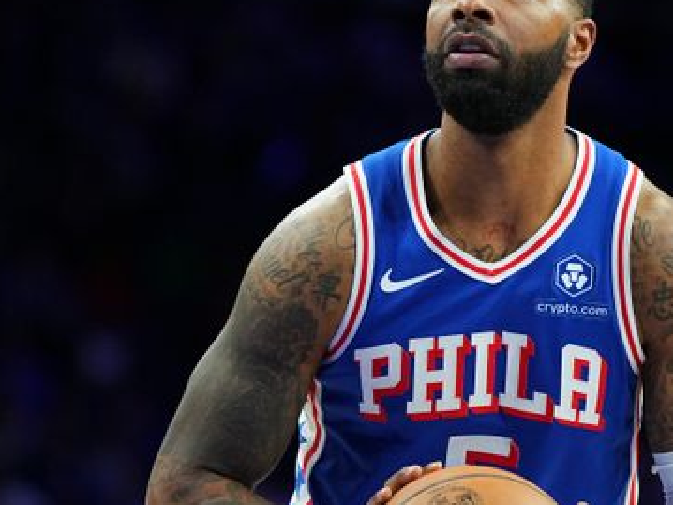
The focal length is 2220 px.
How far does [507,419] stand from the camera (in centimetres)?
470

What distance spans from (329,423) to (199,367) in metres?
0.31

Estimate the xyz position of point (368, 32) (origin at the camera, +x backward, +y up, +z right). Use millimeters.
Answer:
(-17878, 1757, 256)

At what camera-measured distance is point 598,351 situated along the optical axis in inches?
188

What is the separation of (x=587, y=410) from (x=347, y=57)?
12991 mm

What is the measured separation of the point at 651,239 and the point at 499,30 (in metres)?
0.57

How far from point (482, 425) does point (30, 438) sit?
9.47 meters

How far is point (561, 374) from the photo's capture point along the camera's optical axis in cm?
473

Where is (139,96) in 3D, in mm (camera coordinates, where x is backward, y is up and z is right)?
(-16927, 1177, -1489)

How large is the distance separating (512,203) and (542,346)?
1.16ft

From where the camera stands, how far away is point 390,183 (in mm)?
4940

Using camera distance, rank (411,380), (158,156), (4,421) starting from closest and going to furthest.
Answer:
1. (411,380)
2. (4,421)
3. (158,156)

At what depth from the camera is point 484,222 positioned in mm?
4892

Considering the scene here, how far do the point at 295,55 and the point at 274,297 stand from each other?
12.9 m

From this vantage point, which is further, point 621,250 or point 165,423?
point 165,423

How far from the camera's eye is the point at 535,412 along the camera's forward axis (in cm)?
470

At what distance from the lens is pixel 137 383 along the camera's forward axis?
15.0m

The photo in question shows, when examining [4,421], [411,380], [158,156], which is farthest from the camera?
[158,156]

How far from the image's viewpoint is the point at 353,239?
481 cm

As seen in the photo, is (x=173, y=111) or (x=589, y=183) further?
(x=173, y=111)

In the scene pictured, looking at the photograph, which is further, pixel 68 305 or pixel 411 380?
pixel 68 305

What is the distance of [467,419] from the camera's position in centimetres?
470

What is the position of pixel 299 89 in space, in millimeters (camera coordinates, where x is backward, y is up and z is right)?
(-17222, 1258, -288)
